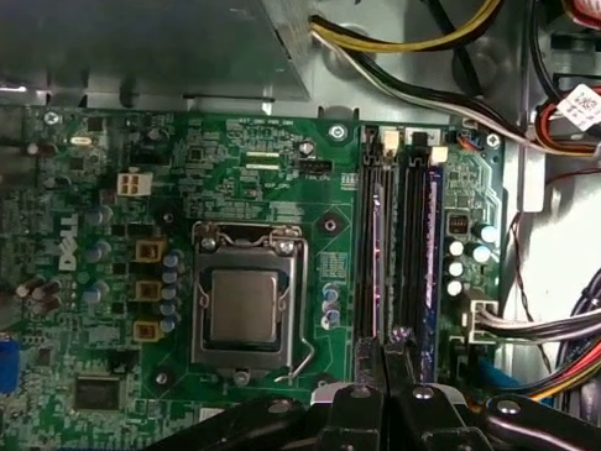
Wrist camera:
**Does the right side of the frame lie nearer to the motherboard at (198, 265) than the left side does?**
No

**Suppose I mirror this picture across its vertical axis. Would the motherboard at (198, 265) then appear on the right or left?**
Right

